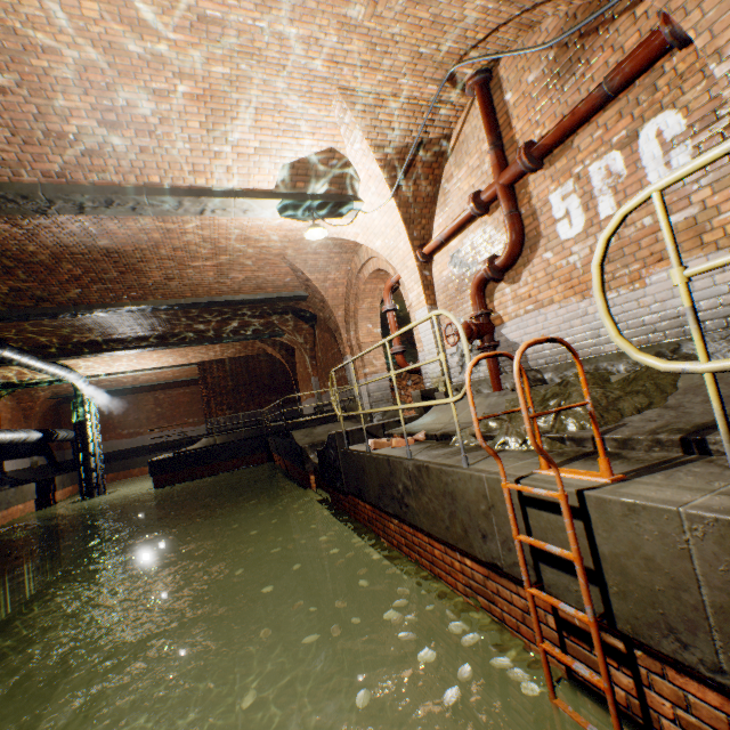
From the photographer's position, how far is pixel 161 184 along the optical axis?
216 inches

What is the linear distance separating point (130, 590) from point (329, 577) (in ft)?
34.8

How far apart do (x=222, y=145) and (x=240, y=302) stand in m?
6.09

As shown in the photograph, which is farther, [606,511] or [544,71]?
[544,71]

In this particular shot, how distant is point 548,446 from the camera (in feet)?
10.1

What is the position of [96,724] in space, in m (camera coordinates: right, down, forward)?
(-5.96, 7.98, 8.09)

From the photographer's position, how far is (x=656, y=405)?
297 cm

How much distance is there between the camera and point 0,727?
27.7 feet

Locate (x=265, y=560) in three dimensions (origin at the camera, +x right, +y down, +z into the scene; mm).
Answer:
(-4044, 7926, 14789)

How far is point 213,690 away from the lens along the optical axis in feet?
27.9

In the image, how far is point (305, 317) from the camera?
15062mm

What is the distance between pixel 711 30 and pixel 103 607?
20.5 metres

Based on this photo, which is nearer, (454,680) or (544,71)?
(454,680)

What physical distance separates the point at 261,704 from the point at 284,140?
10.6 m

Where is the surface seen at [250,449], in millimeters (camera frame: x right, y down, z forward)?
(-5378, 3987, 17125)

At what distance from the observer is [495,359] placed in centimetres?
554

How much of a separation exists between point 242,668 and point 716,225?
1190 cm

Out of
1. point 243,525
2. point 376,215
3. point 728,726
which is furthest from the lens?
point 243,525

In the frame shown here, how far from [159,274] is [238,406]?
11.6 m

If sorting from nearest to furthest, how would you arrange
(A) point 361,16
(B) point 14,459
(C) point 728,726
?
1. (C) point 728,726
2. (A) point 361,16
3. (B) point 14,459

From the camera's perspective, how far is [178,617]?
41.0 ft

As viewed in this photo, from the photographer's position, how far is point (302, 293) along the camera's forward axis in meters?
11.3

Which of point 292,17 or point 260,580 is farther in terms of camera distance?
point 260,580
